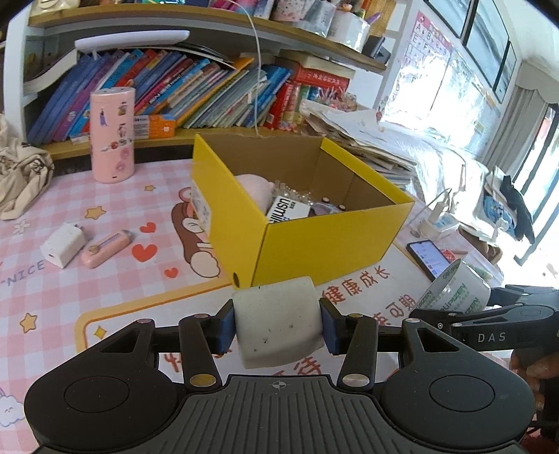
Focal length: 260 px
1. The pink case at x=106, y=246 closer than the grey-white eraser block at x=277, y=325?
No
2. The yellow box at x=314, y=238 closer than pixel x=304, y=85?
Yes
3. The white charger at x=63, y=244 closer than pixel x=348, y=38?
Yes
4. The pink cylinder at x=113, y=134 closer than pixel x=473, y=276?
No
